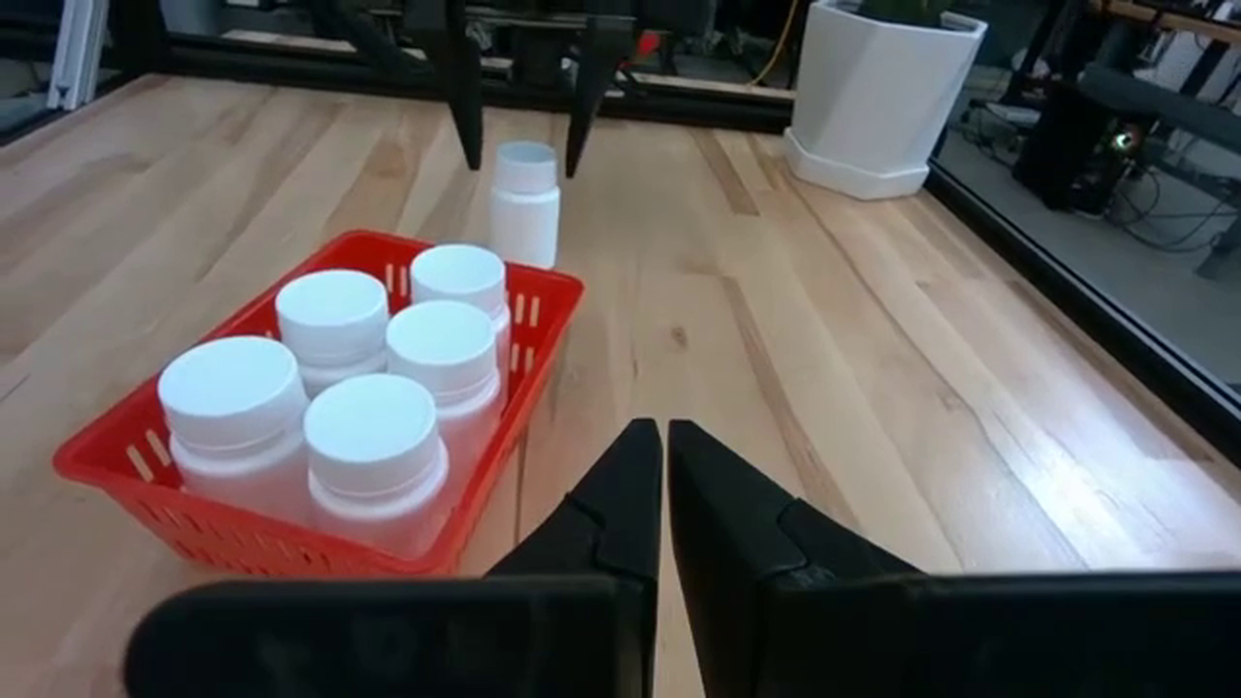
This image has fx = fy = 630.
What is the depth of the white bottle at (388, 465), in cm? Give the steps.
Physical size: about 3.6 cm
Opposite edges: (311, 463), (449, 467)
Apparent size = sqrt((449 - 311)^2 + (467 - 463)^2) = 138 px
Distance = focal length * physical size / apparent size = 630 * 3.6 / 138 = 16.4 cm
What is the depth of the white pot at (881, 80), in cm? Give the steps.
Physical size: about 12.4 cm
Opposite edges: (799, 85), (947, 114)
Apparent size = sqrt((947 - 799)^2 + (114 - 85)^2) = 151 px
Distance = focal length * physical size / apparent size = 630 * 12.4 / 151 = 51.7 cm
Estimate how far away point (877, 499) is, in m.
0.27
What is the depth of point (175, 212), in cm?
39.1
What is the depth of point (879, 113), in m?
0.51
